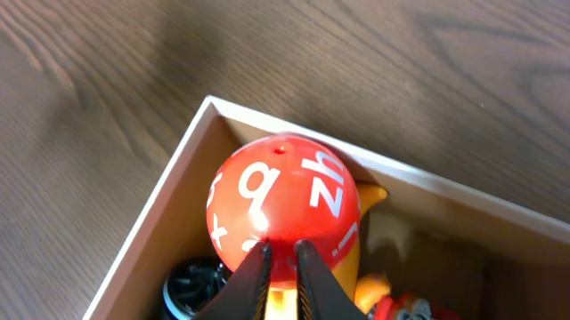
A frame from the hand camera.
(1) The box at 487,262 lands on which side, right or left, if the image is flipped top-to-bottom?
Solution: right
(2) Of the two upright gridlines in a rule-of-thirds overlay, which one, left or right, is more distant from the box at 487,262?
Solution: left
